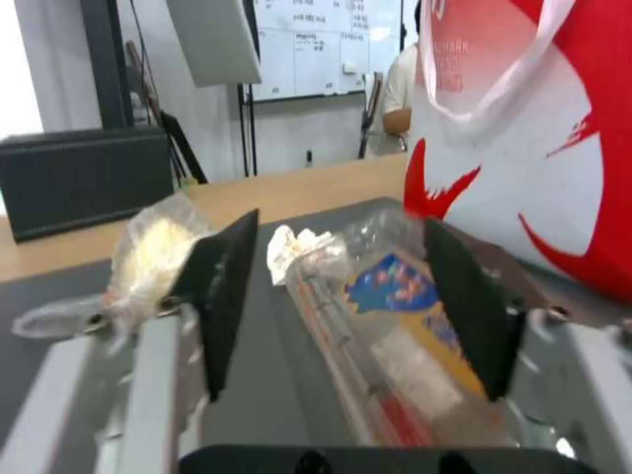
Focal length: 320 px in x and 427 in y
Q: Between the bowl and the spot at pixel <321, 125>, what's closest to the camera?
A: I don't see a bowl.
Q: Is it the case that the spot at pixel <520, 184> lies farther from the camera than the tissue?
A: Nope.
